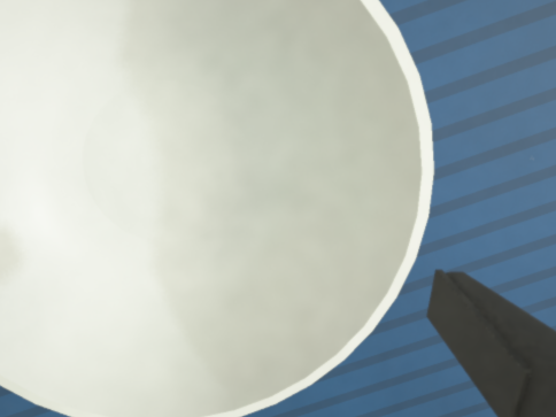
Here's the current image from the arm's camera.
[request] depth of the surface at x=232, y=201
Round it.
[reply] around 7 inches
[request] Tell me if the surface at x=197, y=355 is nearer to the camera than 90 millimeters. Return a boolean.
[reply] false
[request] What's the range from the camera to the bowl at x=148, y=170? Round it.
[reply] around 6 inches
